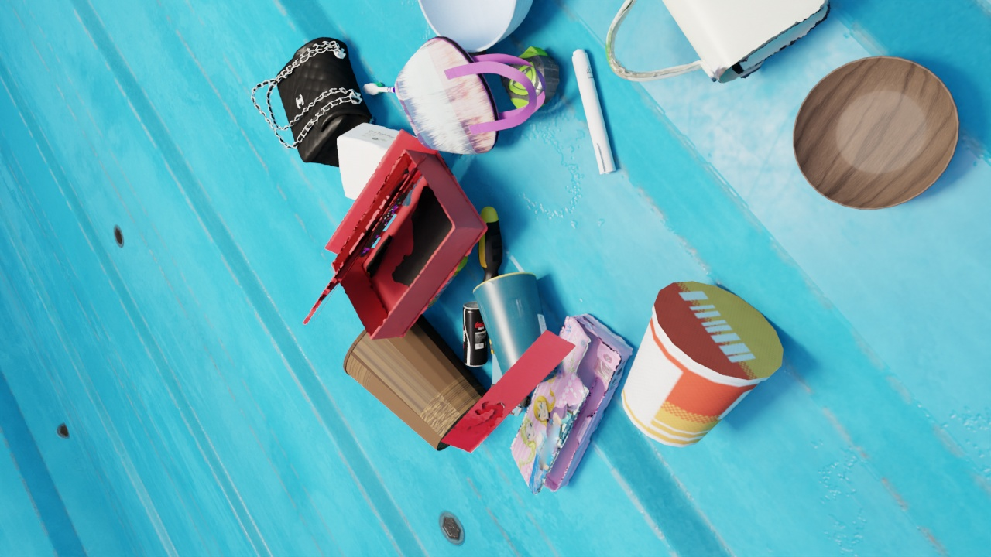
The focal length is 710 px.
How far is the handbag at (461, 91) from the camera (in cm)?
77.7
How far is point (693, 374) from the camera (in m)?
0.63
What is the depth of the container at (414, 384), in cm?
95.5
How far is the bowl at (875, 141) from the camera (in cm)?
57.3
